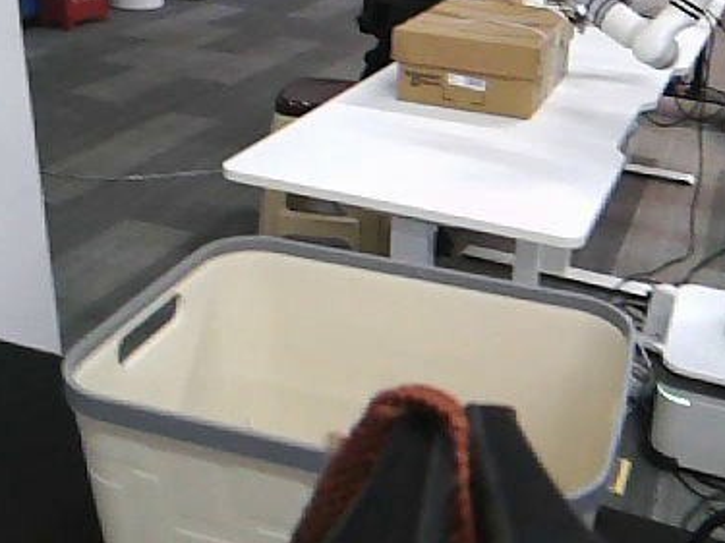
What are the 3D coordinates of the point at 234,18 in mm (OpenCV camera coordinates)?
(-689, -1377, 5216)

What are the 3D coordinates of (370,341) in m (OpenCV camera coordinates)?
(0.007, 0.057, 0.794)

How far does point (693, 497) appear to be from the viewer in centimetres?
197.7

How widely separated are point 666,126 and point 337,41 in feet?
5.82

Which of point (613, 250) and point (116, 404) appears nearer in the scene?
point (116, 404)

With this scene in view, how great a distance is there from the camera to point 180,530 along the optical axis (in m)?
0.64

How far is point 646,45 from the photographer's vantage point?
1.51 m

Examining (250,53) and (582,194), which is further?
(250,53)

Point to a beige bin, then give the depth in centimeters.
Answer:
[321,385], 81.8 centimeters

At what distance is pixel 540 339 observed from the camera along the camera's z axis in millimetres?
735

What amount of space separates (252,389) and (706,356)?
1424mm

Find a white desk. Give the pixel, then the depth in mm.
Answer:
[455, 159], 1598 mm

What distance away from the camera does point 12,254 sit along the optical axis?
5.053 feet

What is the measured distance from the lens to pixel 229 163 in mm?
1552

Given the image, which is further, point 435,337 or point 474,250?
point 474,250

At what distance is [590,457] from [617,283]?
213.1cm

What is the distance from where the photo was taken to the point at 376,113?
1.81 meters

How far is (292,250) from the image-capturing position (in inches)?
31.91

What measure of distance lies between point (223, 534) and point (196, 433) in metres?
0.08
